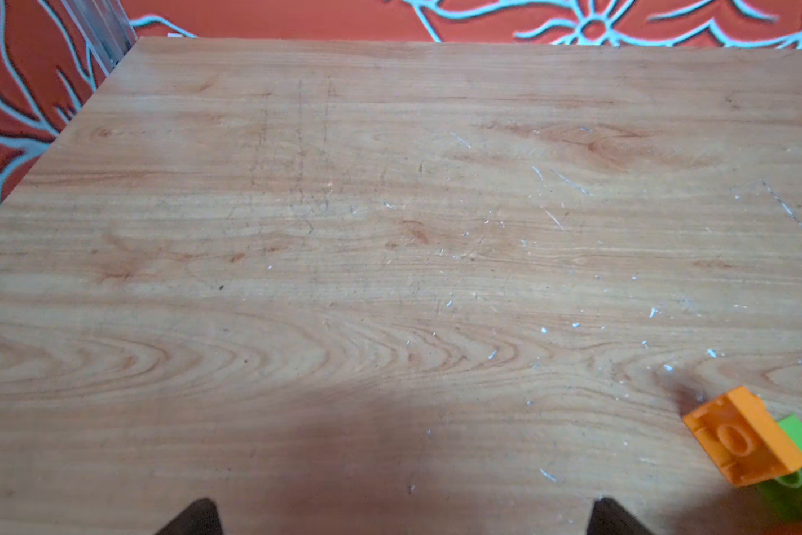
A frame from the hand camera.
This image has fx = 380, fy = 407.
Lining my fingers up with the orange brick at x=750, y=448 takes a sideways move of 0.14 m to the right.
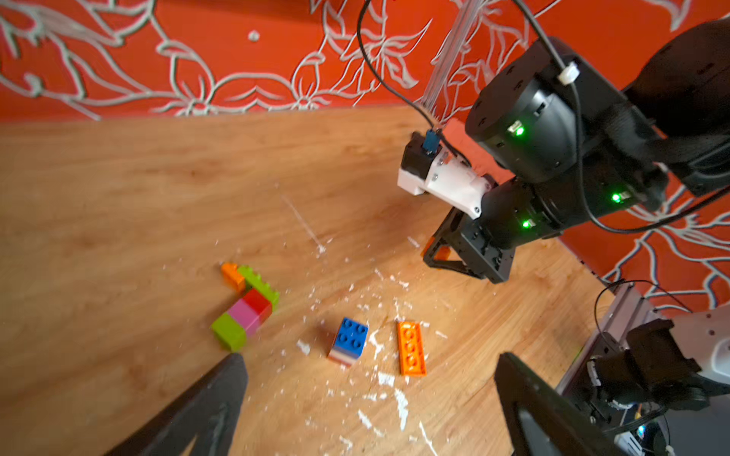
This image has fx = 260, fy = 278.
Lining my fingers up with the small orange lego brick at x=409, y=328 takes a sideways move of 0.06 m to the right.
